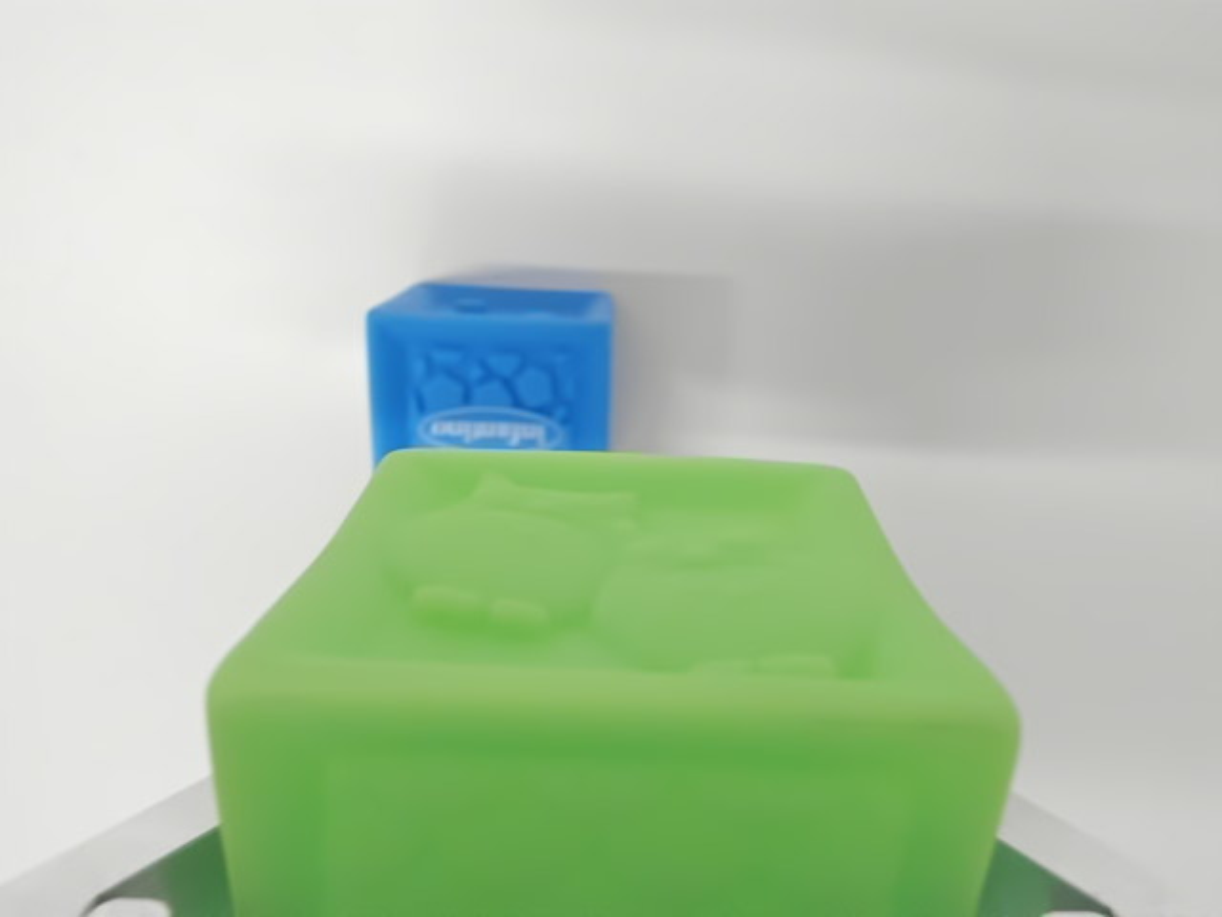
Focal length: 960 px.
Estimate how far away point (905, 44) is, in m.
0.241
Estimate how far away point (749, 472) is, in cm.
10.2
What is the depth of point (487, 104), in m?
0.246
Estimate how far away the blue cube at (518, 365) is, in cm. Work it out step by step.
True size ≈ 5.2 cm
Edges: (370, 372), (609, 362)
Size in pixels = sqrt((609 - 370)^2 + (372 - 362)^2) = 239 px
Distance from the camera = focal length * true size / size in pixels = 960 * 5.2 / 239 = 20.9 cm
